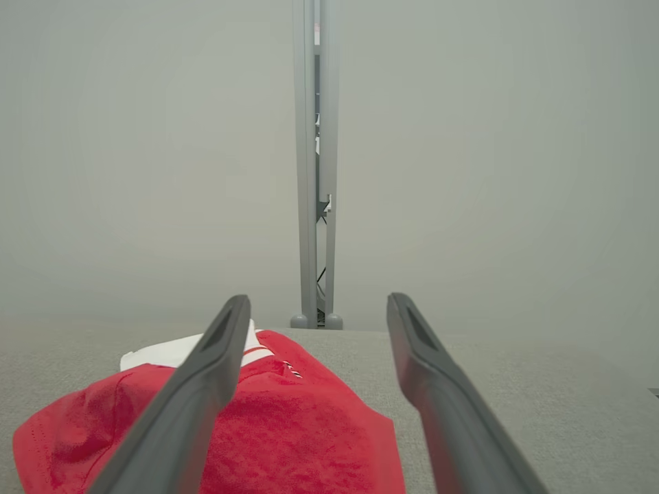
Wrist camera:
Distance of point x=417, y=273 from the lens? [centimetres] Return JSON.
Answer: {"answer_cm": 67}
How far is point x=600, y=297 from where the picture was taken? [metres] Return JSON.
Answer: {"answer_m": 0.66}
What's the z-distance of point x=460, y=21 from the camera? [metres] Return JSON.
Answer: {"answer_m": 0.57}
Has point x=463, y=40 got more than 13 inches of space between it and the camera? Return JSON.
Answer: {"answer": true}
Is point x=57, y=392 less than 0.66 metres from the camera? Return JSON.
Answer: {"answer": true}
